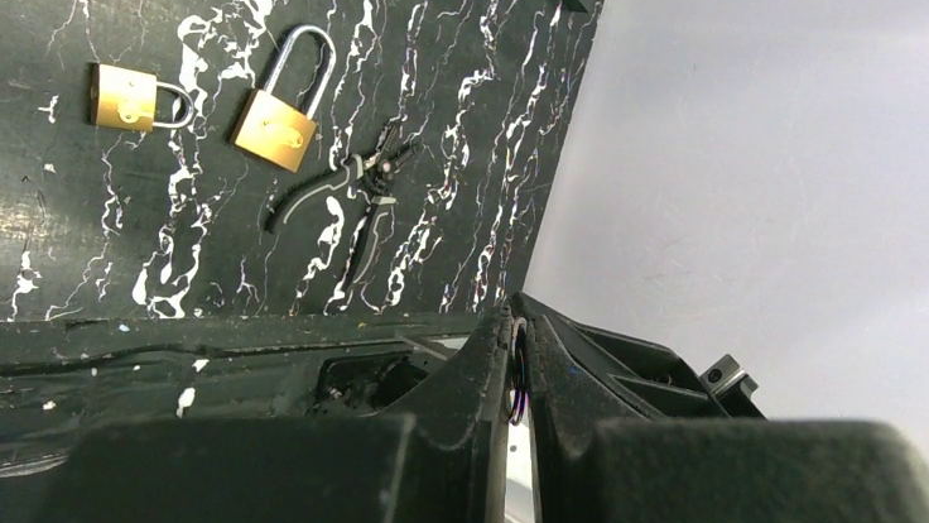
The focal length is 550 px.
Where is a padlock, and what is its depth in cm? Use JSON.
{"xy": [277, 128], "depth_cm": 42.0}
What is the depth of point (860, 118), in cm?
65.2
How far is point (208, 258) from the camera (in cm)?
41.9
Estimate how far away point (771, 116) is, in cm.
70.2
